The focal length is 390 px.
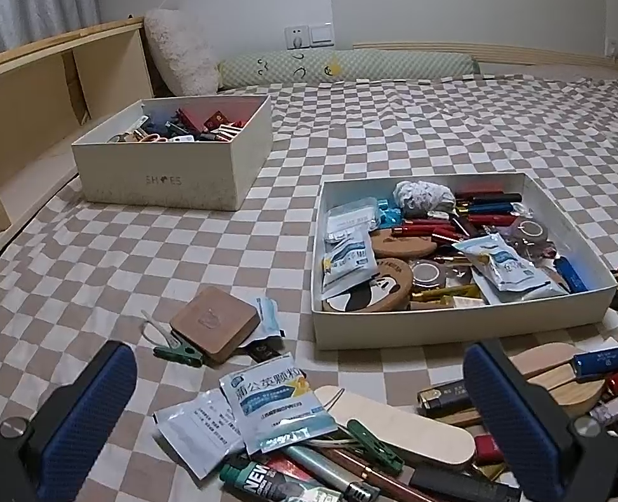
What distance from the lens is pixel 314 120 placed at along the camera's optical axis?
0.893 m

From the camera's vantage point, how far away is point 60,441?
6.4 centimetres

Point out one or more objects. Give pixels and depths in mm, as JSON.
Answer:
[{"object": "green clip", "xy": [180, 354], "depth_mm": 337}, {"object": "pale wooden board", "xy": [403, 423], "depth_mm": 266}, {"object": "brown square coaster", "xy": [215, 325], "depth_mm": 354}, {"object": "shallow white tray", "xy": [460, 328], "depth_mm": 331}, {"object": "white shoe box", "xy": [174, 162], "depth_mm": 561}, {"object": "green tube", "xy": [282, 490], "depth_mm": 218}]

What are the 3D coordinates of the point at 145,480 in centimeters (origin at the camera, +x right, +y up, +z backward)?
(-11.7, -16.9, -23.1)

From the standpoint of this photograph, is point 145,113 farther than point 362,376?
Yes

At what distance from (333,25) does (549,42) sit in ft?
2.855

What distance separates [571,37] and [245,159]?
1.464m

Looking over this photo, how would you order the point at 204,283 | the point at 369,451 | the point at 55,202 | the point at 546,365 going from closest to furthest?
the point at 369,451 → the point at 546,365 → the point at 204,283 → the point at 55,202

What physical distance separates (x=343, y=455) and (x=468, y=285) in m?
0.213

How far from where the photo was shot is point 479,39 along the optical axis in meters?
1.200

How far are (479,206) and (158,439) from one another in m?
0.469

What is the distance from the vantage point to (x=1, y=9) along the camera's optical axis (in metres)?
0.665

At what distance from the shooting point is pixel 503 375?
0.088 m

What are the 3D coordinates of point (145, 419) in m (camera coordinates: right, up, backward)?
(-0.133, -0.140, -0.281)

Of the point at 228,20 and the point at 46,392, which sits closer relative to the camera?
the point at 46,392

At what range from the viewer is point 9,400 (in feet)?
0.900

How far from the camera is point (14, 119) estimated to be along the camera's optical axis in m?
0.739

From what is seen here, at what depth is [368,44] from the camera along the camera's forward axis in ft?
4.084
